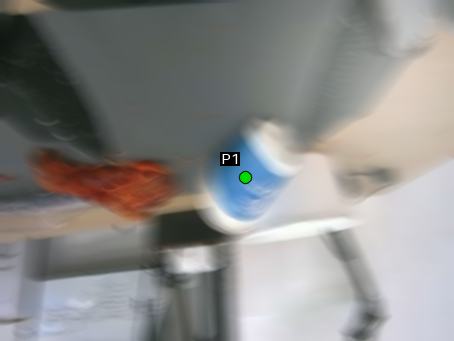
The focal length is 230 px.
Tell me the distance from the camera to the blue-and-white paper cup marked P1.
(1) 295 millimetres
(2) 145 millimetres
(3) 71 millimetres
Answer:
1
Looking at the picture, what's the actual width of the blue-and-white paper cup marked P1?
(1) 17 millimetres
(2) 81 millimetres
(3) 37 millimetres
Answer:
2
